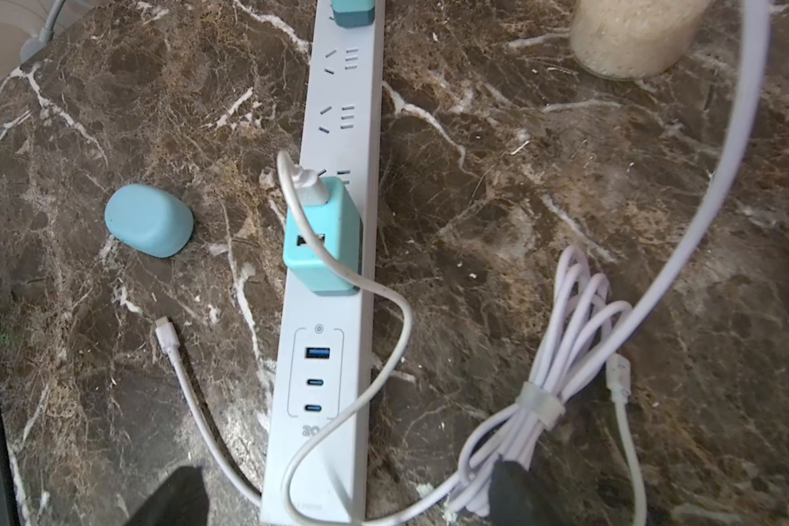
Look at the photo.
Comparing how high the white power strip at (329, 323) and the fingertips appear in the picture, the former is higher.
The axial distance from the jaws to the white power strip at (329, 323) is 4.2 in.
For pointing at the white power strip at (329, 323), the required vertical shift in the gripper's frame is down.
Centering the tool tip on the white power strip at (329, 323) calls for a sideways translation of 0.4 in to the left.
